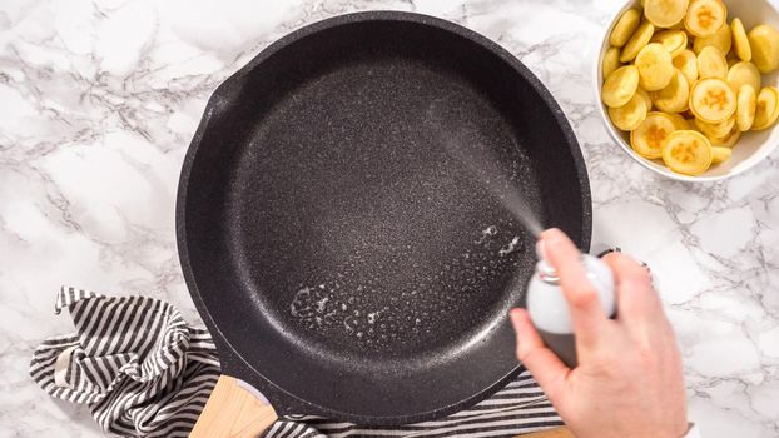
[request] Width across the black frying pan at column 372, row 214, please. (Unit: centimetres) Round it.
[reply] Somewhere near 29cm.
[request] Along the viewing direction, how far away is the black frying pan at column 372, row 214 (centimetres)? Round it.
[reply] It's roughly 76cm from the lens.
